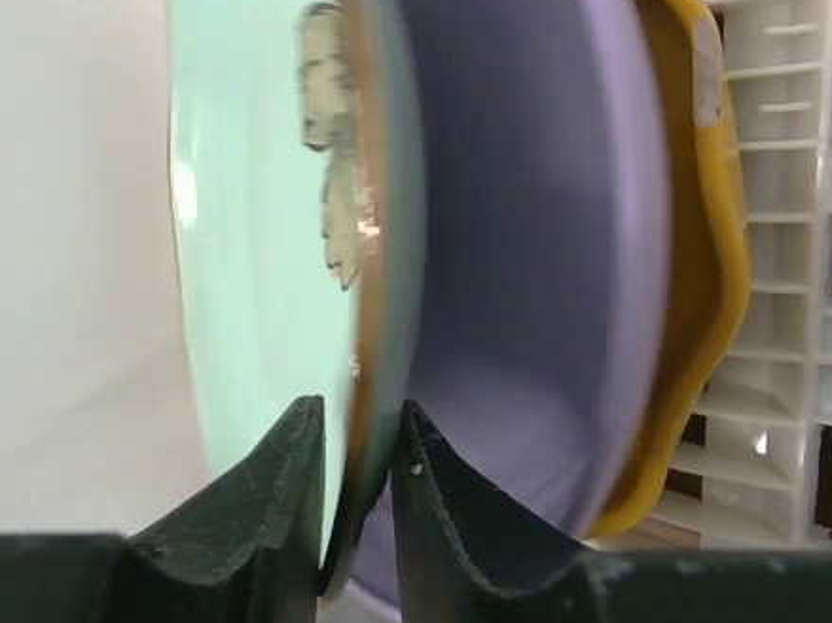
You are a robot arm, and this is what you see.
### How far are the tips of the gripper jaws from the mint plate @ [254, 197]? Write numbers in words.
Ten centimetres.

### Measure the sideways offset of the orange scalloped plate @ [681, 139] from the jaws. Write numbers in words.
Right six centimetres.

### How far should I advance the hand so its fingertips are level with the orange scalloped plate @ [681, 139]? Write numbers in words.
Three centimetres.

